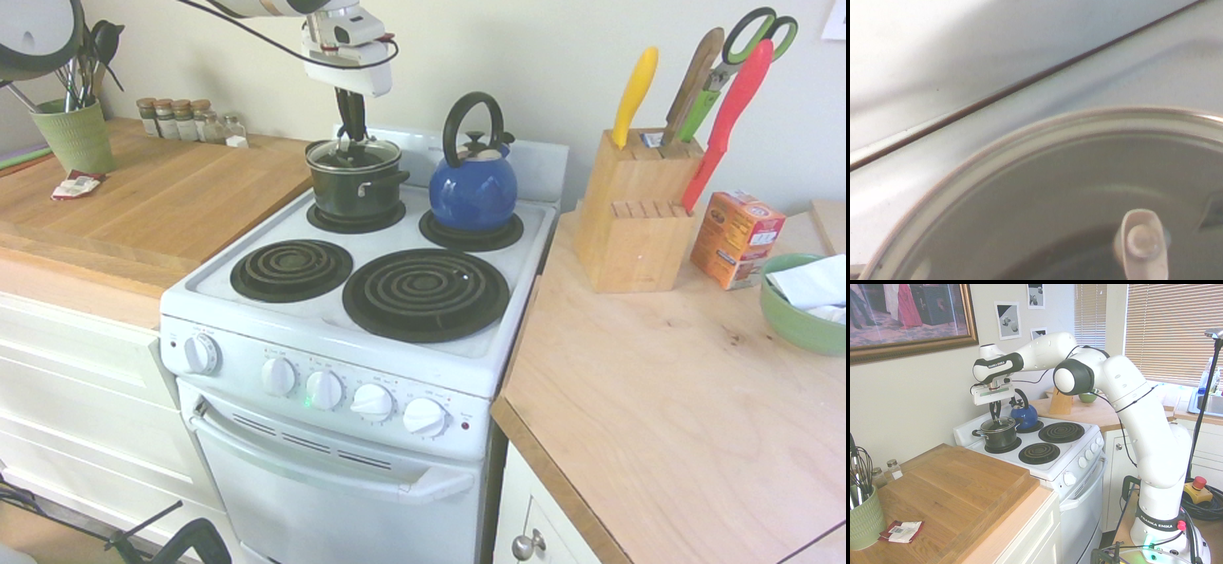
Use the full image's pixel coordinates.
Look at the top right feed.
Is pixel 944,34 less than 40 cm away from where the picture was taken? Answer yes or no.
Yes.

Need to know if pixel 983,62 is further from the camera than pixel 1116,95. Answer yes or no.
No.

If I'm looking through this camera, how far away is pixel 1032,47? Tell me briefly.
About 27.5 cm.

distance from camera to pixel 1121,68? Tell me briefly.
Somewhere near 31.2 cm.

